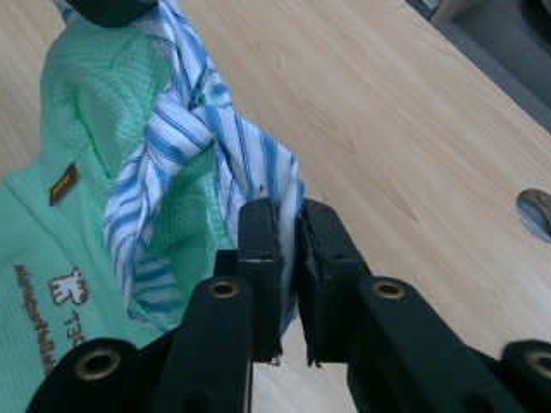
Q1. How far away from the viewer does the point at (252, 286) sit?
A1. I'd say 7.2 centimetres.

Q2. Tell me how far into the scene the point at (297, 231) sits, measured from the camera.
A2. The point at (297, 231) sits about 8.7 centimetres away.

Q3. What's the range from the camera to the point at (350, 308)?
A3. The point at (350, 308) sits about 7.4 centimetres away.

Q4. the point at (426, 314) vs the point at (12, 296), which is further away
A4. The more distant is the point at (12, 296).

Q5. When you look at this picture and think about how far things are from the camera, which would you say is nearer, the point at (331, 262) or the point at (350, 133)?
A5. The nearer one is the point at (331, 262).

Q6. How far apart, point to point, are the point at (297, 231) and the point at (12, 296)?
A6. Around 18.7 centimetres, point to point.

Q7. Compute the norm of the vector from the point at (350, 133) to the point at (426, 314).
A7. Somewhere around 26.0 centimetres.

